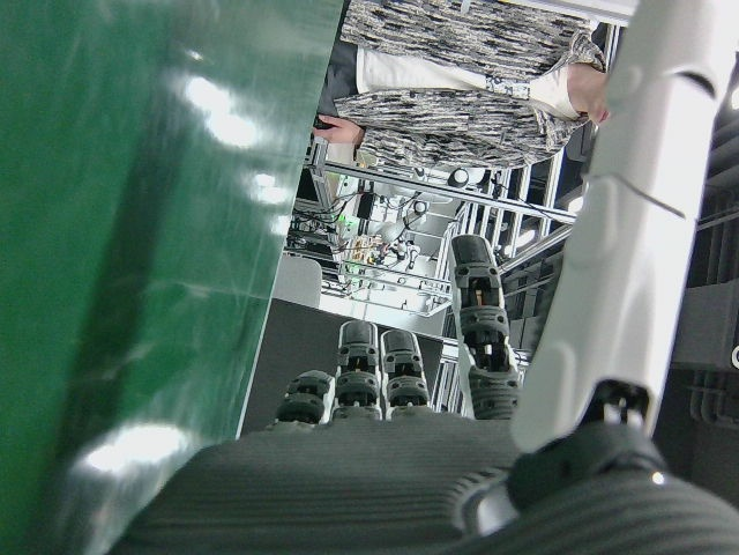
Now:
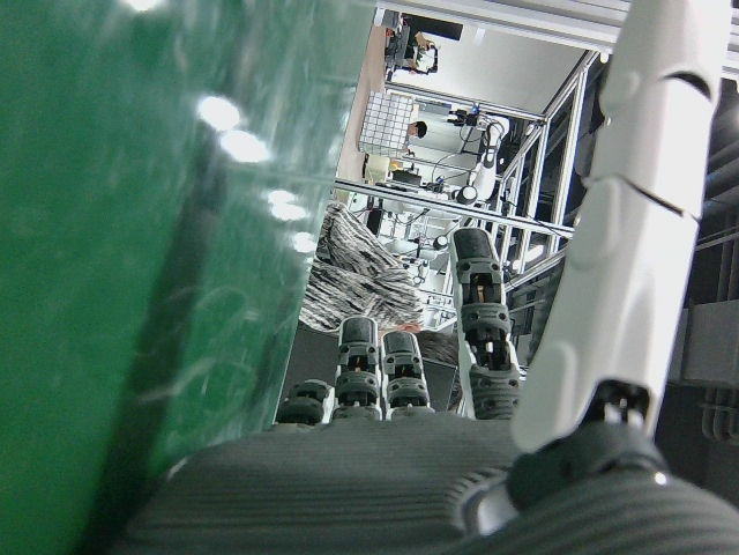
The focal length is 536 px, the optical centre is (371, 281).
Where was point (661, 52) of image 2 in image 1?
moved
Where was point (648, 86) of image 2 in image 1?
moved
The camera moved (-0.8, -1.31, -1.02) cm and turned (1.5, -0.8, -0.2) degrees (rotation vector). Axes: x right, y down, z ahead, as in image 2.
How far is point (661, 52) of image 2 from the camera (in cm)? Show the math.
Same point in image 1: it moved, so can't triangulate
Depth by eye ~ 7.5 cm
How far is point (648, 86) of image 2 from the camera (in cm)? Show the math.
Same point in image 1: it moved, so can't triangulate
Depth by eye ~ 7.5 cm
